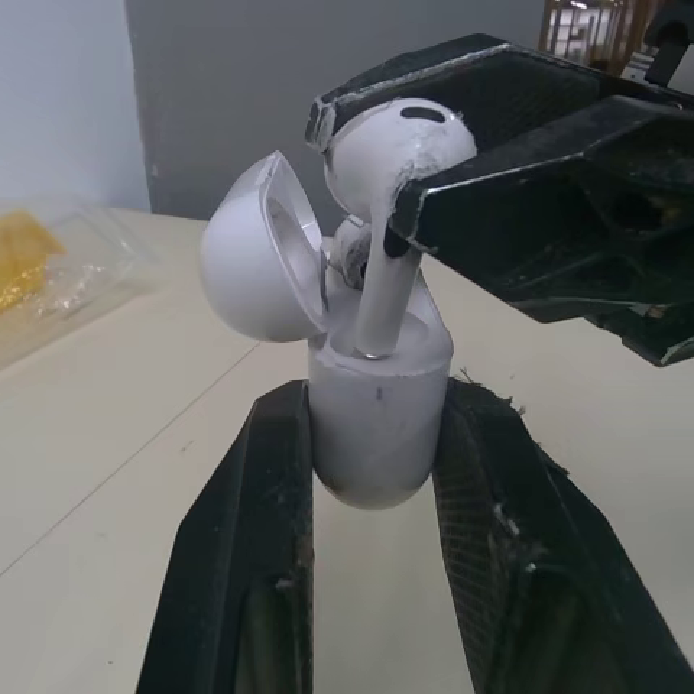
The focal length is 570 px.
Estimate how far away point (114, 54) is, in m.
0.722
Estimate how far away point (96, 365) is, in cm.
40.8
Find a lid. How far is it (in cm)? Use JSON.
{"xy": [260, 242], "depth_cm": 6.9}
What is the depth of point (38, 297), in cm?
47.7
